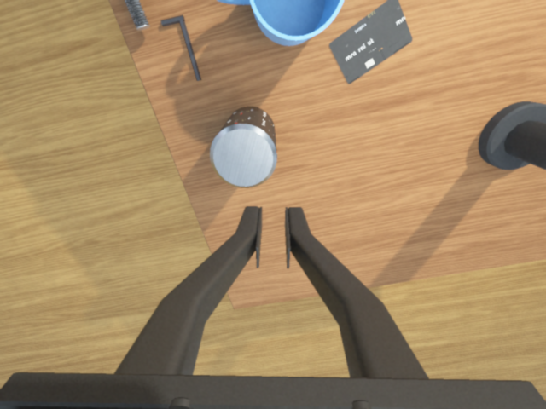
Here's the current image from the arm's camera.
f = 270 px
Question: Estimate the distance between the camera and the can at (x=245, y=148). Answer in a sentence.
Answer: The depth is 257 mm.

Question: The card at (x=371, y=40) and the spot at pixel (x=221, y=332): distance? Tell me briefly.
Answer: Close to 1592 mm.

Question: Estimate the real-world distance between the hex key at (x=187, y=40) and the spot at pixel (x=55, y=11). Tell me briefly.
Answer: Somewhere around 873 mm.

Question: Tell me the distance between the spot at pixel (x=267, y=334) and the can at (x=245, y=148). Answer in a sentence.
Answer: It comes to 1527 mm.

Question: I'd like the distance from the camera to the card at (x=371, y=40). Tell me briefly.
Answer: Approximately 321 mm.

